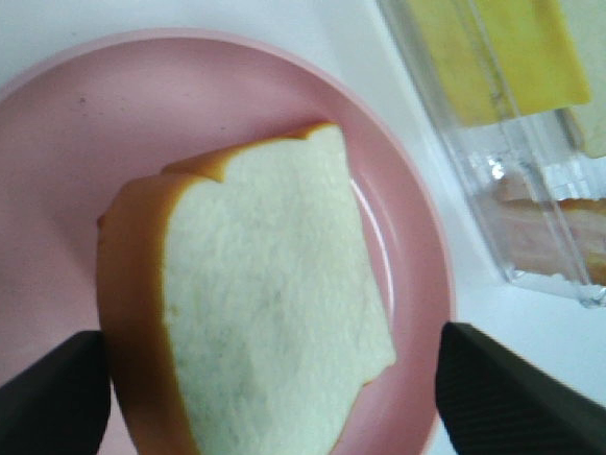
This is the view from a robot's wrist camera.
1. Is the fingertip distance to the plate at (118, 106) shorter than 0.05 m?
no
